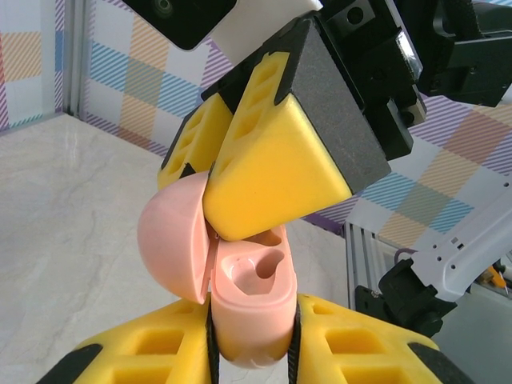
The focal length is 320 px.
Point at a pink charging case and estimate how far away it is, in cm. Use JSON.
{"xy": [184, 254], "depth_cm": 7.5}
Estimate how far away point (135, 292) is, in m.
0.423
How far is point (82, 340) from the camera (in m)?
0.351
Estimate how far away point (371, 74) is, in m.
0.120
